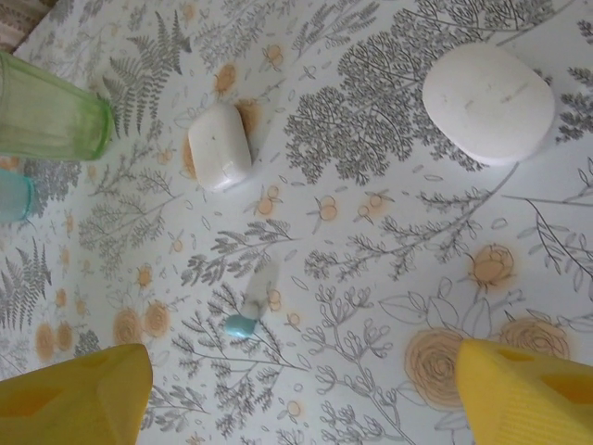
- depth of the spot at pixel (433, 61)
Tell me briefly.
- Close to 19.4cm.
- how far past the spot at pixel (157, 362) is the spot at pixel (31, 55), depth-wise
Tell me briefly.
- About 16.1cm further away.
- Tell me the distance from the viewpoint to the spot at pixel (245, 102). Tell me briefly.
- Close to 26.2cm.
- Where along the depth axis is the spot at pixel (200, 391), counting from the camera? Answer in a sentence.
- The depth is 26.5cm.
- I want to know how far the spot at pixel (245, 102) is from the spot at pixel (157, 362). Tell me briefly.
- Approximately 21.7cm.
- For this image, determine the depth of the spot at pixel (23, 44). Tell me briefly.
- About 46.6cm from the camera.
